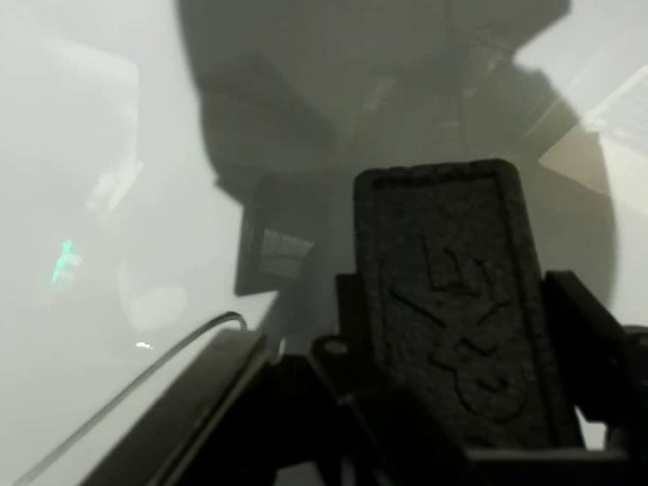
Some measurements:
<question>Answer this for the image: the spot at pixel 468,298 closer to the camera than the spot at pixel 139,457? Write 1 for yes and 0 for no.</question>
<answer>0</answer>
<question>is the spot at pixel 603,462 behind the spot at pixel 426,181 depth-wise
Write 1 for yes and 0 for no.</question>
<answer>0</answer>
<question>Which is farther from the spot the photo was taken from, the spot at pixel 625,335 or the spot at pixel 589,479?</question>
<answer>the spot at pixel 625,335</answer>
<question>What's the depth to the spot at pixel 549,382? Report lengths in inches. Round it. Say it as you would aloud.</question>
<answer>five inches</answer>
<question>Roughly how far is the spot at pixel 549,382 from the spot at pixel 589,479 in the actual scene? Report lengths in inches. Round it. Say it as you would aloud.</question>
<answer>two inches</answer>
